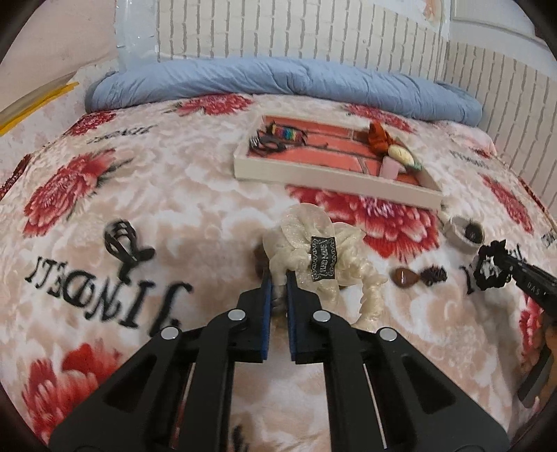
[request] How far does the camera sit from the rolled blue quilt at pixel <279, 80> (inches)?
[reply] Maybe 26.8 in.
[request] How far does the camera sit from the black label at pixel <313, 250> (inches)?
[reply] Maybe 4.7 in.
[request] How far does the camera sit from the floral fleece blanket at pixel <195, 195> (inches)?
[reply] Maybe 10.2 in.
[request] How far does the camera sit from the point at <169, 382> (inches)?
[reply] Maybe 1.7 in.
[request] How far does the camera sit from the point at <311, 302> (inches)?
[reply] Maybe 3.4 in.
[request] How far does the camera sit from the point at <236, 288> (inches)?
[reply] Maybe 7.1 in.
